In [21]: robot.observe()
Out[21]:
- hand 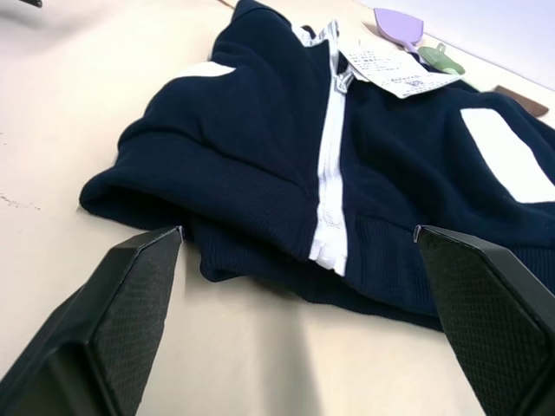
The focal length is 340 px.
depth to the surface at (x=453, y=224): 17.1 centimetres
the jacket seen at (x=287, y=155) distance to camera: 17.4 centimetres
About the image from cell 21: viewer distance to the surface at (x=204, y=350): 13.4 centimetres
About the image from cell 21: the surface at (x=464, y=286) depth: 7.7 centimetres
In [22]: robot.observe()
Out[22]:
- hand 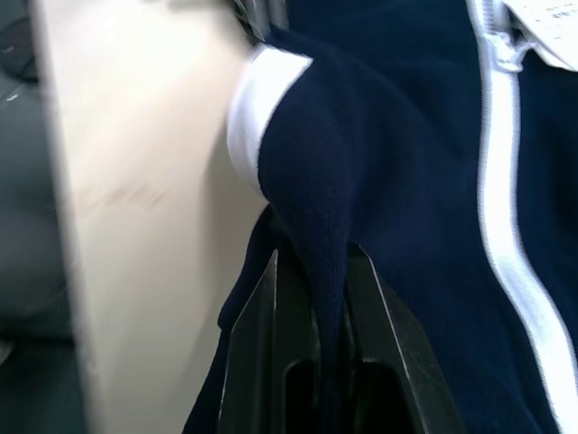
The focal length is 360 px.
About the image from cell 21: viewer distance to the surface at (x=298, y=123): 20.0 centimetres
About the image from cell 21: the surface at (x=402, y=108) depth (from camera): 23.0 centimetres
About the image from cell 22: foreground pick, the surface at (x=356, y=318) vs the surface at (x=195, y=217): the surface at (x=356, y=318)
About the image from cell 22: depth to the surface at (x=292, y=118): 9.1 centimetres
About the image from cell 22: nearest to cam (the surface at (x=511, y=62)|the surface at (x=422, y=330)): the surface at (x=422, y=330)
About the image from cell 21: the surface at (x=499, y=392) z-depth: 6.5 centimetres
